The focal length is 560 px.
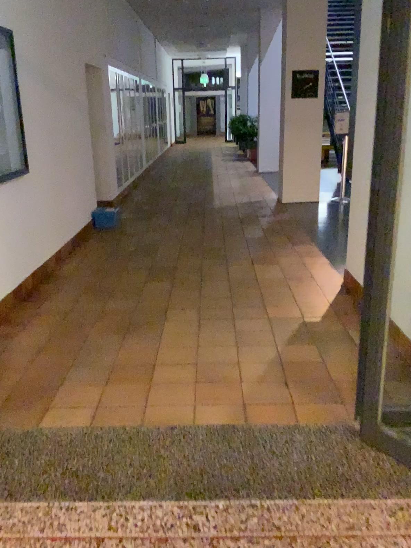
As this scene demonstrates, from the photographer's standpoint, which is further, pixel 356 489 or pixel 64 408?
pixel 64 408

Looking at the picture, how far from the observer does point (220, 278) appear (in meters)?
4.85

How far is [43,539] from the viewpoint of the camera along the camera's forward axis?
1.94 m

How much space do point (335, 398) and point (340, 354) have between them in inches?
22.0

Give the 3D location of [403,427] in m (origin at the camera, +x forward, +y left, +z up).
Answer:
(2.48, -0.88, -0.68)

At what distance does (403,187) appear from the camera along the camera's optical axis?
3209 millimetres

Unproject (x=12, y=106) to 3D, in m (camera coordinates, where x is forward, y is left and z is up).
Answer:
(4.47, 1.56, 1.35)

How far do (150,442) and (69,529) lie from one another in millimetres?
573

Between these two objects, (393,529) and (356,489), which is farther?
(356,489)

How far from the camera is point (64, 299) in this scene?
4.43 m

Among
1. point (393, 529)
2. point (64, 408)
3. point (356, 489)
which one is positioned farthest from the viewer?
point (64, 408)

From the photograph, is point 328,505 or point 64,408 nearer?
point 328,505

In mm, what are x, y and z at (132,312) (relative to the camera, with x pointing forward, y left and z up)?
(4109, 543, -286)

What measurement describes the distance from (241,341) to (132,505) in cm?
160

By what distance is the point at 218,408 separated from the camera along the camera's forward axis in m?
2.76

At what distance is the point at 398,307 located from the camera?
3379mm

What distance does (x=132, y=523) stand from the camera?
6.63ft

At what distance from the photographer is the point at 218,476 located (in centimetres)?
226

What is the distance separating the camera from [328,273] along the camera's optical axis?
490 centimetres

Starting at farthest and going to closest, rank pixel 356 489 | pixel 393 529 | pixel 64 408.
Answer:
pixel 64 408 → pixel 356 489 → pixel 393 529

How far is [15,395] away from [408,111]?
2.62 meters

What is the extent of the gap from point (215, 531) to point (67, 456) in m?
0.79

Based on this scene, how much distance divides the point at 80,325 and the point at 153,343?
2.11ft
